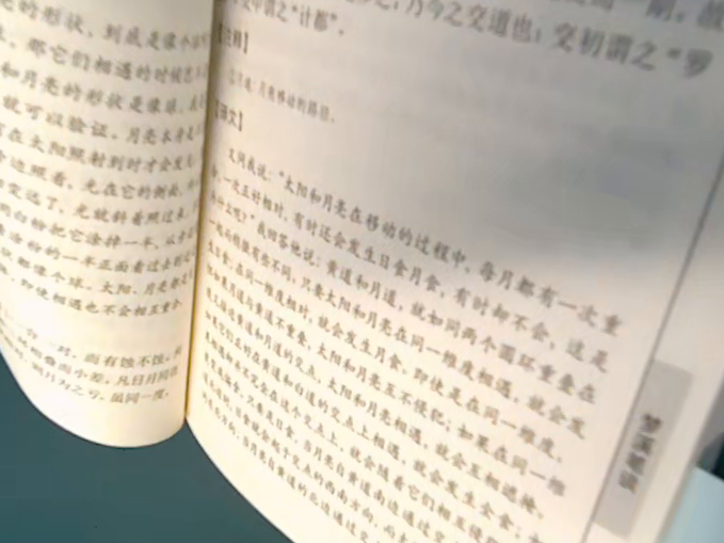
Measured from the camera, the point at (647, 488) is 4.7 inches away.
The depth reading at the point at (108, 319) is 6.3 inches.
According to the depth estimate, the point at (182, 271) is 6.5 inches from the camera.
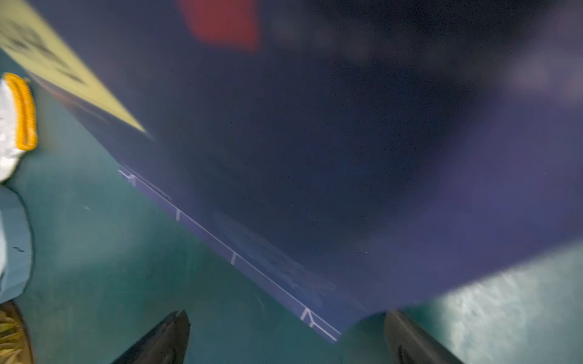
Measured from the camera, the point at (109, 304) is 7.2 inches away.
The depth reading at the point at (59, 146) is 7.8 inches.
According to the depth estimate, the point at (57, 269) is 8.4 inches from the camera.
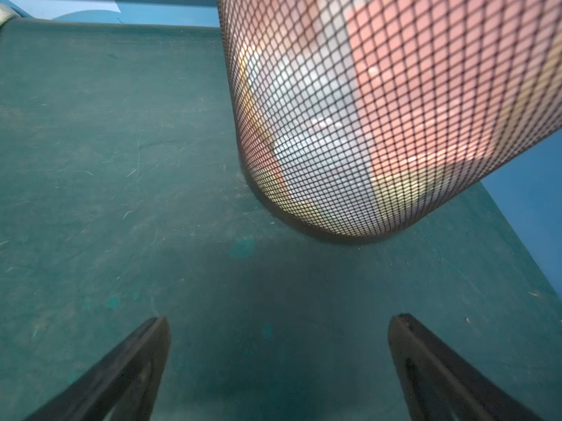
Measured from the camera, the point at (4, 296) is 5.5 inches away.
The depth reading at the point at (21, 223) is 6.4 inches.
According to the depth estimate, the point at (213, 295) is 6.3 inches from the camera.
